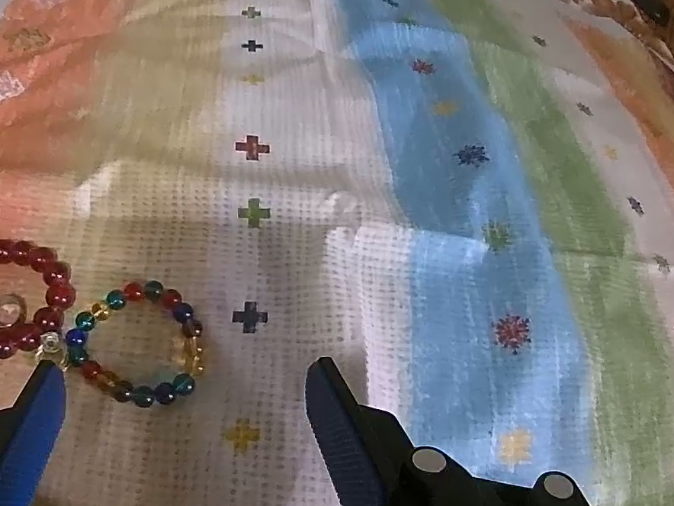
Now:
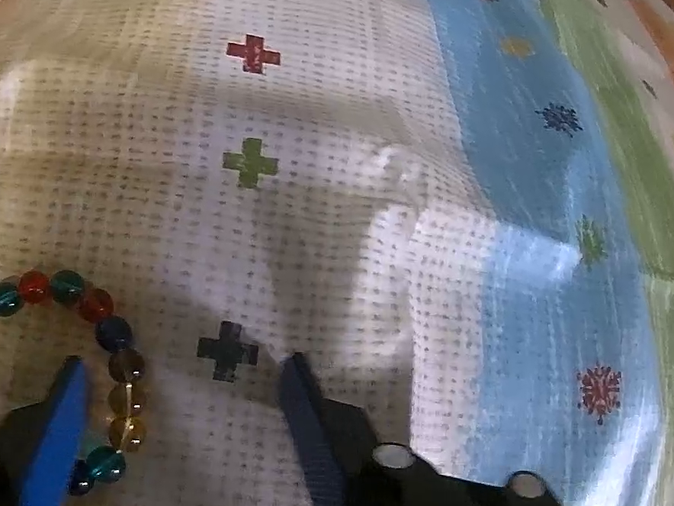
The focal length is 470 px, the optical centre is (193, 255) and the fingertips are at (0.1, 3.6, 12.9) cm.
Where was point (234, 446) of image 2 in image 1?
[257, 366]
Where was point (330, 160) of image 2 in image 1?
[300, 206]
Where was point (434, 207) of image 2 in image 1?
[366, 225]
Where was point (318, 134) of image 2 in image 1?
[292, 192]
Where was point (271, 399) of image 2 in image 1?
[279, 339]
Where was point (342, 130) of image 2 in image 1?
[306, 188]
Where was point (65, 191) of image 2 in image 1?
[147, 238]
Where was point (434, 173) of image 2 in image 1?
[366, 205]
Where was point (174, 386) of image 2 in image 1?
[220, 338]
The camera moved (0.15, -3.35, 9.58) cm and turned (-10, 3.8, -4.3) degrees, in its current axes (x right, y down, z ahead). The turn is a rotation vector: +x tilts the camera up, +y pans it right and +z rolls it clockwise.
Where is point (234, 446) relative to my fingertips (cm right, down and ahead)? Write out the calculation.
Same point in image 1: (257, 366)
Lens distortion: small
With the camera's turn undone = (257, 366) rotated by (10, -3.8, 4.3) degrees = (219, 285)
Disparity in y = 285 - 446 = -161 px
Pixels from centre = 285 - 255 = 30 px
Depth = (focal length * move down - pixels from centre * move ahead) / disparity = (470 * (-3.35) - 30 * 9.58) / (-161) = (-1574.5 - 287.4) / (-161) = -1861.9 / (-161) = 11.6 cm
Right of the camera ~ 1.1 cm
Down from the camera ~ 5.0 cm
Offset = (right, down, depth) - fingertips = (1.1, 5.0, 11.6) - (0.1, 3.6, 12.9) = (1.0, 1.4, -1.3) cm
Would the fingertips close on that exact spot? yes
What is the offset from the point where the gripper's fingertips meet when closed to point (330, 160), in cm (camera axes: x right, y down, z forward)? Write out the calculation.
Same point in image 1: (300, 206)
Lens distortion: small
With the camera's turn undone = (300, 206) rotated by (10, -3.8, 4.3) degrees = (277, 129)
Disparity in x = 277 - 330 = -53 px
Pixels from centre = 277 - 193 = 84 px
Depth = (focal length * move right - pixels from centre * move ahead) / disparity = (470 * 0.15 - 84 * 9.58) / (-53) = (70.5 - 804.72) / (-53) = -734.22 / (-53) = 13.9 cm
Right of the camera ~ 4.2 cm
Down from the camera ~ -2.9 cm
Offset = (right, down, depth) - fingertips = (4.2, -2.9, 13.9) - (0.1, 3.6, 12.9) = (4.1, -6.5, 1.0) cm
Would the fingertips close on that exact spot? no
